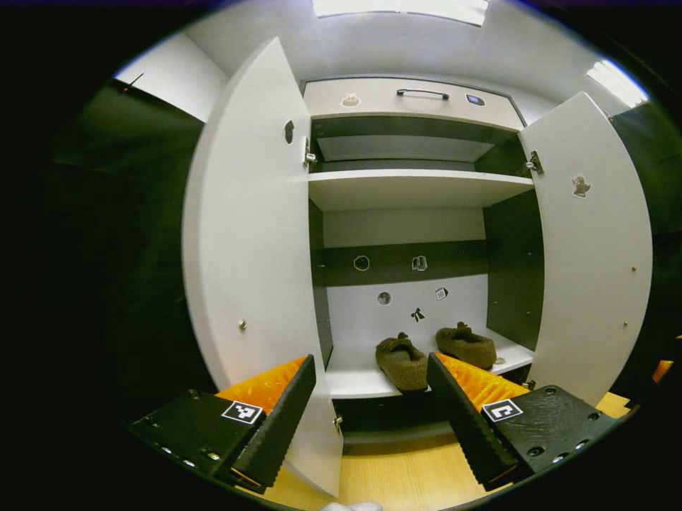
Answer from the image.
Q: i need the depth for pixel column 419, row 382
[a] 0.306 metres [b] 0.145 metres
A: a
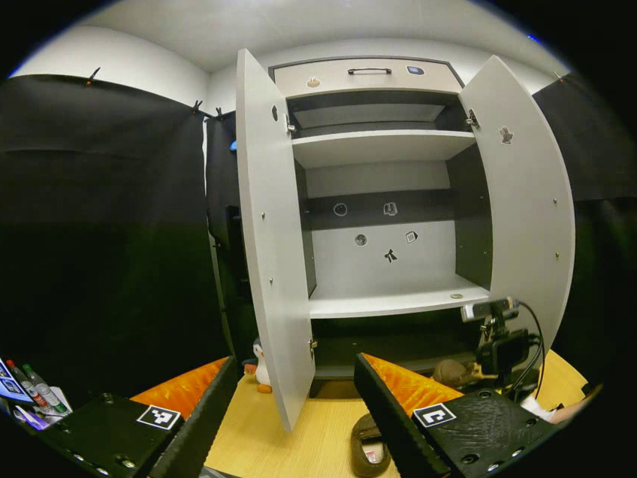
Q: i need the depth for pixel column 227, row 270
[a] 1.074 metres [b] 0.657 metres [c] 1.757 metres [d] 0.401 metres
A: a
